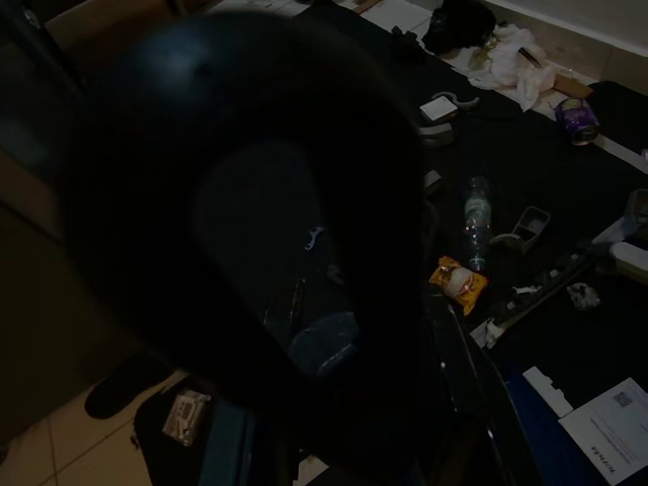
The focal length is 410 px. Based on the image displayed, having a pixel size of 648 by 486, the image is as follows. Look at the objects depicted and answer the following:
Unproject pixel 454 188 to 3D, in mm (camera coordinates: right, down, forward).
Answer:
(278, -117, 888)

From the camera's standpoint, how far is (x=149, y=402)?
2.715 ft

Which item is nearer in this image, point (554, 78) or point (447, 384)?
point (447, 384)

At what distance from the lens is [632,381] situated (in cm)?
60.7

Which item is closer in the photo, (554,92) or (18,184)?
(18,184)

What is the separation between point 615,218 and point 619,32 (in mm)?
420

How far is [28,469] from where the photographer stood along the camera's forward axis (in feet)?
2.74

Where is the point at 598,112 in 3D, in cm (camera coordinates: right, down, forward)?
(60.1, -28.6, 89.3)

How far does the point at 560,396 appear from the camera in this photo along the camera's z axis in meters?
0.62

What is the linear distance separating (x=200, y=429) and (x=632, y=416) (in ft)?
2.31

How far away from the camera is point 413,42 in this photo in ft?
3.77

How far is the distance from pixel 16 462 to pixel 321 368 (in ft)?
3.59

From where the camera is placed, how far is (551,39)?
98.9cm

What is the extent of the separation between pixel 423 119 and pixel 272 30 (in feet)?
3.43

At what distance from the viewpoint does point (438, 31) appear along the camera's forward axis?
3.681 feet

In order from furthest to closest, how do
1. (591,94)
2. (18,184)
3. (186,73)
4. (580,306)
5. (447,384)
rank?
(591,94) → (580,306) → (18,184) → (447,384) → (186,73)

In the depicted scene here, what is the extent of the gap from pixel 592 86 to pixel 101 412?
1.29 m

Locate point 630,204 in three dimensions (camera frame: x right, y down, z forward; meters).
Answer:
(0.546, -0.070, 0.728)

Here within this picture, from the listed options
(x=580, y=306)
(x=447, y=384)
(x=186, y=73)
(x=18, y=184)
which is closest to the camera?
(x=186, y=73)

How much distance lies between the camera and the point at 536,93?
96.0 centimetres

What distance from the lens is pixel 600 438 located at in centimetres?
58.2

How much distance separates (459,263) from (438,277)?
6.2 cm

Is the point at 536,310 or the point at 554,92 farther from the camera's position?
the point at 554,92
